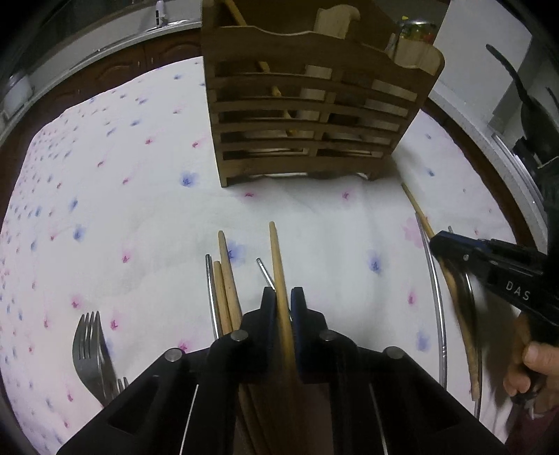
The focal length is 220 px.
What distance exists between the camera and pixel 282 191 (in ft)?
0.572

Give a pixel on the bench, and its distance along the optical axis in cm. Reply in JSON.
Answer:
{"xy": [105, 182], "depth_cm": 18.3}

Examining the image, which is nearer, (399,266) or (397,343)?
(397,343)

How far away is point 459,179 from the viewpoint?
0.708 feet

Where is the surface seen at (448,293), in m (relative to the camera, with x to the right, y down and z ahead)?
(0.143, 0.047, 0.144)

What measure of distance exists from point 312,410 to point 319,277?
89mm

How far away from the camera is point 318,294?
13.8cm

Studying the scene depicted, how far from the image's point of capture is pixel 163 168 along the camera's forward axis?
19.0 centimetres

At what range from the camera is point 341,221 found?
165mm

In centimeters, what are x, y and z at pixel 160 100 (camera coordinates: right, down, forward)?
(-20.4, -22.9, 25.8)

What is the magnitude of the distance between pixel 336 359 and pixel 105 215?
235mm

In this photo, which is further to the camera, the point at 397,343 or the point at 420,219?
the point at 420,219

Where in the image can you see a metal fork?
(89, 347)

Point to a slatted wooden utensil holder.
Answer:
(307, 119)

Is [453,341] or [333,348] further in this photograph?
[453,341]

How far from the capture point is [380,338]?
0.416 ft

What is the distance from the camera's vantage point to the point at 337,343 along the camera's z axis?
0.072 metres

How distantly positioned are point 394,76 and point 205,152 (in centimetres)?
18.8

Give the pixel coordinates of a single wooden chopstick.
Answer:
(278, 259)

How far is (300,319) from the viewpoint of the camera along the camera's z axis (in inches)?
3.50

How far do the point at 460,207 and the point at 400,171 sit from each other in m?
0.090
